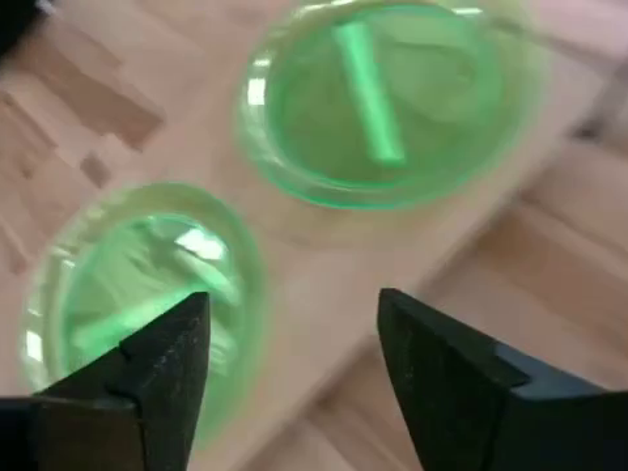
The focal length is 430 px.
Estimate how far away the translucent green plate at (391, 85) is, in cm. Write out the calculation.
Real span ≈ 15.5 cm
Edge pixels: (238, 104), (533, 104)
Apparent span = 533 - 238 = 295 px
Distance from the camera = focal length · real span / apparent span = 430 · 15.5 / 295 = 22.6 cm
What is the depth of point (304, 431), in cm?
24.1
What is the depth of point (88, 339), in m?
0.252
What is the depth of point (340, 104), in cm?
24.4
